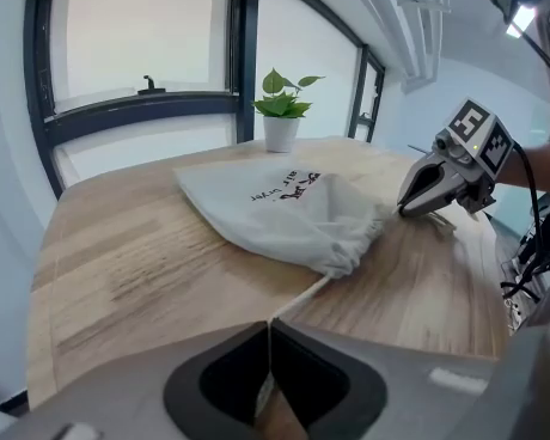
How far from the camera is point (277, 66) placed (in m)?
0.926

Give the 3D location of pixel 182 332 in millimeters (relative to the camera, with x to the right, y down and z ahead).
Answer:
(-58, 71, 92)

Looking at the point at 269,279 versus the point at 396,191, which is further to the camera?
the point at 396,191

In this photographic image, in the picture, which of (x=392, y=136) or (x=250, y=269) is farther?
(x=392, y=136)

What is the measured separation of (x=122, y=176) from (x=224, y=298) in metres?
0.386

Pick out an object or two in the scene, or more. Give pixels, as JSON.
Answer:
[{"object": "cord", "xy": [299, 298]}, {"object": "bag", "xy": [287, 208]}]

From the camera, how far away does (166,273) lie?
130 millimetres

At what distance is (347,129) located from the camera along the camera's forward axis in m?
1.986

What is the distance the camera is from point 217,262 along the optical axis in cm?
14.7

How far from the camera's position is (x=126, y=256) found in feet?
0.453

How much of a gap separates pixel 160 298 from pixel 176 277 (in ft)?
0.069

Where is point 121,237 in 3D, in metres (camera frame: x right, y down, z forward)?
(-0.168, 0.017, 0.159)

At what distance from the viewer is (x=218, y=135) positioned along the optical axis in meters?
0.885

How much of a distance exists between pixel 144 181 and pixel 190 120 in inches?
24.11

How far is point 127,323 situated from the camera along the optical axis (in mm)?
89

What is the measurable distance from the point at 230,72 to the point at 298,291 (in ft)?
3.409

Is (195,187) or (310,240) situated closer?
(310,240)

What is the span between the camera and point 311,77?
0.427 m
